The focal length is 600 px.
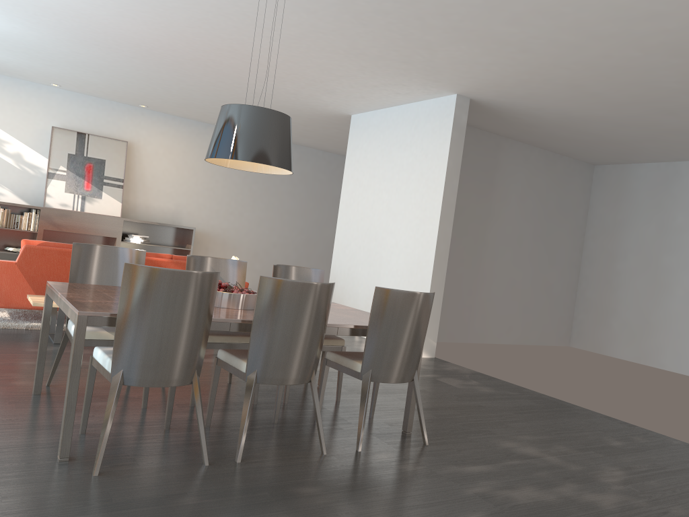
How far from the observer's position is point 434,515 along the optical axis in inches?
109

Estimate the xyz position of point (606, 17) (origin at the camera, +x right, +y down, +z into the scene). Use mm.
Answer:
(1970, -1769, 4484)

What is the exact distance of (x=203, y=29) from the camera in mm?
5974

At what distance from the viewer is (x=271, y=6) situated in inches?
203

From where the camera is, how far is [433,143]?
287 inches

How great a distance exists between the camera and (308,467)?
3.14 metres

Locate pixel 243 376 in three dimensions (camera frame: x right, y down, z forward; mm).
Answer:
(-547, 670, 3244)

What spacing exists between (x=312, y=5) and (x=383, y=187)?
11.1ft

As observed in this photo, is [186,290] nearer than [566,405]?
Yes

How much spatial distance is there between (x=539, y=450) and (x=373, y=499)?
165 cm

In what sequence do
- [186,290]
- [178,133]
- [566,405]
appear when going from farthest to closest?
1. [178,133]
2. [566,405]
3. [186,290]

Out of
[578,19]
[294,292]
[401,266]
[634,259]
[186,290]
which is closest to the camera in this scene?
[186,290]

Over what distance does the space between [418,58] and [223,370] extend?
3561 mm

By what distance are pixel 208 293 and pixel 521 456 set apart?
7.52 ft

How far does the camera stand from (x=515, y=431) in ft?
14.4

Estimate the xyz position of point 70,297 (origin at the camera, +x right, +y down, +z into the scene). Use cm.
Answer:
(-146, 24, 318)

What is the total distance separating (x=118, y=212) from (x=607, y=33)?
815cm

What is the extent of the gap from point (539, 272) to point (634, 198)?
192cm

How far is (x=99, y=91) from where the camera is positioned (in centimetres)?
971

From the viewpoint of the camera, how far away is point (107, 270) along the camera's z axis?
13.5 ft

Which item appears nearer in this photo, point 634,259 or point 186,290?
point 186,290

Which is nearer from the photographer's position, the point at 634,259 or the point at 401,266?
the point at 401,266

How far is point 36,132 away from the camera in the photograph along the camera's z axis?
32.0ft
